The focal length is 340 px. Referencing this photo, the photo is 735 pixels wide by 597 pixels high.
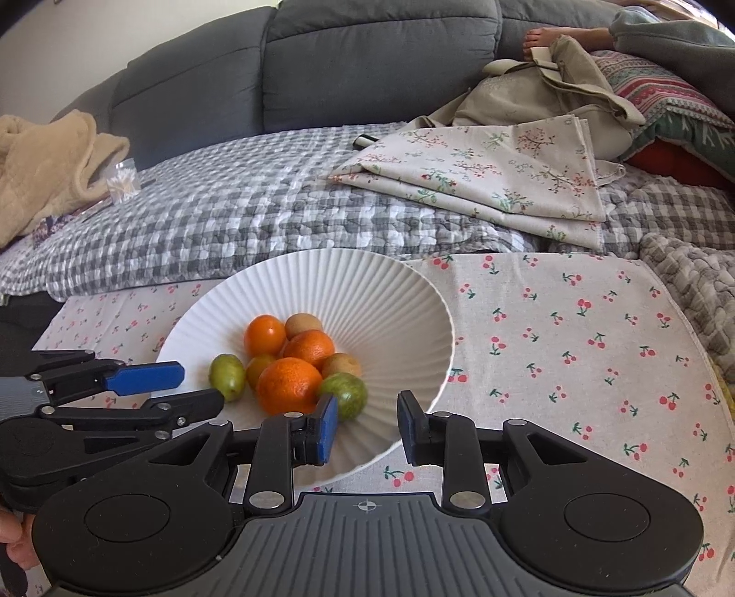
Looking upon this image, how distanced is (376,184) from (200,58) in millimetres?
818

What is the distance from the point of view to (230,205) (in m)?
0.378

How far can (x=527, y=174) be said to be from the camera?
0.353 metres

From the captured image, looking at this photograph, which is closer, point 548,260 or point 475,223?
point 548,260

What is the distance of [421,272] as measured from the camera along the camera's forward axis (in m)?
0.296

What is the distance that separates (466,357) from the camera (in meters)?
0.241

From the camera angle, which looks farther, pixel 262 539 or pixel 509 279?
pixel 509 279

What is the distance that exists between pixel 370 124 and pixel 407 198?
44.6 cm

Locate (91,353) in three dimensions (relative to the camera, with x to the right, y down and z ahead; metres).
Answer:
(-0.178, 0.023, 0.167)

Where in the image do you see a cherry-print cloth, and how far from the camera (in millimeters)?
(574, 331), 234 millimeters

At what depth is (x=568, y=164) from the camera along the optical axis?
32.9 cm

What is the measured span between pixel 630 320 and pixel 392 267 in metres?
0.204

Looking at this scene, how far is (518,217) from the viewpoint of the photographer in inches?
12.12

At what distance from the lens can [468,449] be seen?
7.6 centimetres

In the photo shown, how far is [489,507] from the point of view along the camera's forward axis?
5.4cm

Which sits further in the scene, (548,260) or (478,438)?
(548,260)

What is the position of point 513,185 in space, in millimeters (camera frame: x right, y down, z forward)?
(167, -151, 347)

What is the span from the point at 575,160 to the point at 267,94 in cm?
73.3
